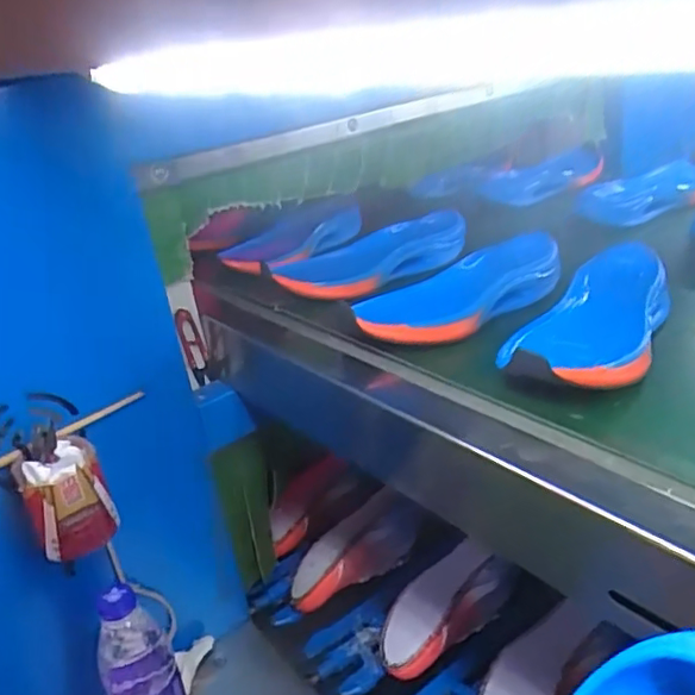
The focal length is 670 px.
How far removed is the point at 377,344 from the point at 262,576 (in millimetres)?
442

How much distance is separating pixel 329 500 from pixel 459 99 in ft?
1.919

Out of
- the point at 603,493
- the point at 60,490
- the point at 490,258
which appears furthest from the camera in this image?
the point at 490,258

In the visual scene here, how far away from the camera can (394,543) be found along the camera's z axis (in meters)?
0.874

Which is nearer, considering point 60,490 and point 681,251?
point 60,490

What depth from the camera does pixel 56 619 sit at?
66.6cm

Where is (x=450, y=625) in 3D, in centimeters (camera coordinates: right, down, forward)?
(11.6, 31.2, 75.0)

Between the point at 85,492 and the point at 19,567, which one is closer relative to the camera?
the point at 85,492

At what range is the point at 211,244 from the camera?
32.42 inches

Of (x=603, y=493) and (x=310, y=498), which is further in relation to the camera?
(x=310, y=498)

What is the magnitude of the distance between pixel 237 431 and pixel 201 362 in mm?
84

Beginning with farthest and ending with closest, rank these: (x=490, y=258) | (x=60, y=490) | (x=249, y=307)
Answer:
1. (x=249, y=307)
2. (x=490, y=258)
3. (x=60, y=490)

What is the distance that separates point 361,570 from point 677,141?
2.744 feet

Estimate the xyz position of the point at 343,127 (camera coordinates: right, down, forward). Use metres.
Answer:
(-0.005, -0.242, 0.735)

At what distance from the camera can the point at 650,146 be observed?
42.56 inches

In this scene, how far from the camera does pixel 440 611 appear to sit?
0.757 metres

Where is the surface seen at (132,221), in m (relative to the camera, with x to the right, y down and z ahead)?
(-0.200, -0.117, 0.621)

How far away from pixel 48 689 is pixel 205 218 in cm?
50.3

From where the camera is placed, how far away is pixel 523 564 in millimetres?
779

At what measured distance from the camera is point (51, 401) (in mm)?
592

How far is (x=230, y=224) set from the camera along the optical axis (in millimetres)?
798

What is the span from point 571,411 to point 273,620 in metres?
0.555

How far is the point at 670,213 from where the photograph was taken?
30.67 inches
